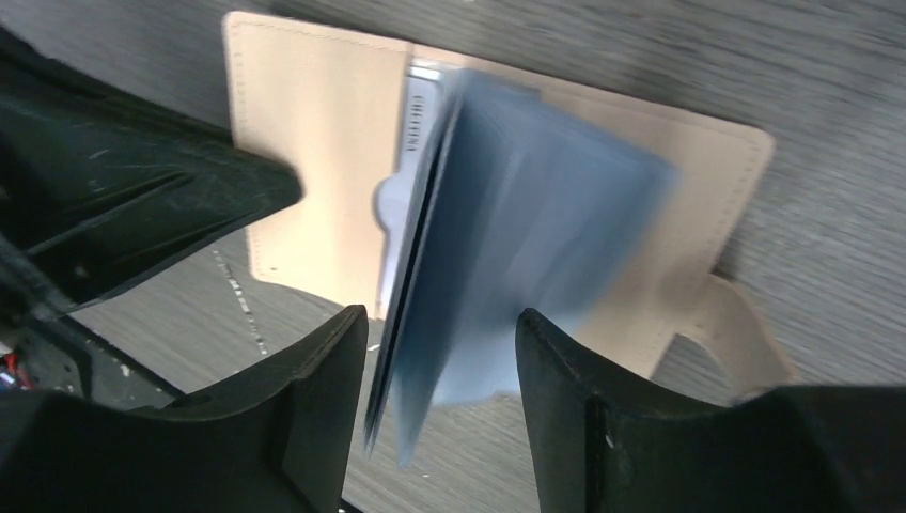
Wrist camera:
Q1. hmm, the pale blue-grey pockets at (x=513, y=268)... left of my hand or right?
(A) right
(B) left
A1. A

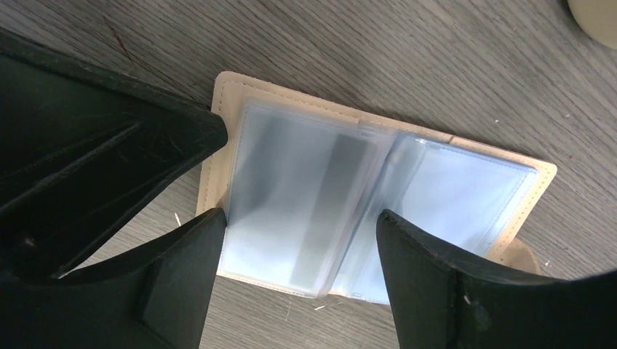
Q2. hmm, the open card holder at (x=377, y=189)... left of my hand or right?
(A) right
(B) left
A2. A

